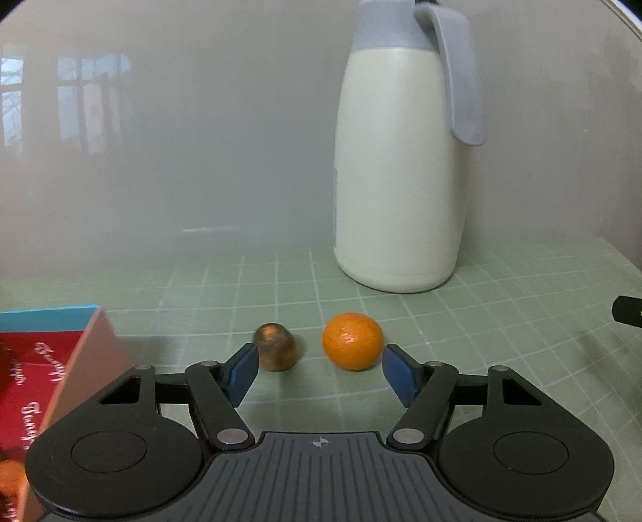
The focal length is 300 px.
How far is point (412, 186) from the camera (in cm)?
21.8
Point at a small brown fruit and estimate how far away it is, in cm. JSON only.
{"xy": [275, 343], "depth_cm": 18.9}
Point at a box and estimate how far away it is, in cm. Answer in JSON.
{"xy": [79, 354], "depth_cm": 12.5}
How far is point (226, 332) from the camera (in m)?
0.231
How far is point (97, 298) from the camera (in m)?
0.267
